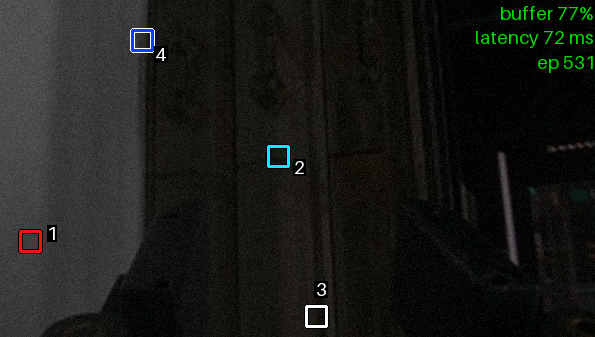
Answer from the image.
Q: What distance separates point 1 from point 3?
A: 8.9 cm.
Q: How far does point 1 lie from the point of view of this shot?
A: 14.1 cm.
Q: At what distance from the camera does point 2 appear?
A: 18.2 cm.
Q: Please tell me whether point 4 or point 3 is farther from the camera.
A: Point 4.
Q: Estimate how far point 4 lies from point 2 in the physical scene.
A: 7.5 cm.
